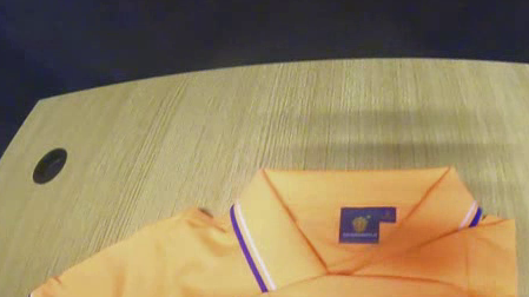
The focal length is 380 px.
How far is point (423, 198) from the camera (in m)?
0.268
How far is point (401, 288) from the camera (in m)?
0.235
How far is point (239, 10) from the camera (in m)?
0.307
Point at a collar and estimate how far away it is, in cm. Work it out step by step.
Location: (296, 210)
Opposite edges: (236, 237), (464, 187)
Span in the image = sqrt((464 - 236)^2 + (237 - 187)^2) = 233 px
Actual span ≈ 17.7 cm
Depth = focal length * actual span / span in the image = 380 * 17.7 / 233 = 28.9 cm
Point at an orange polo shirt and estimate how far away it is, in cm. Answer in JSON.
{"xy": [349, 265], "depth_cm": 25.5}
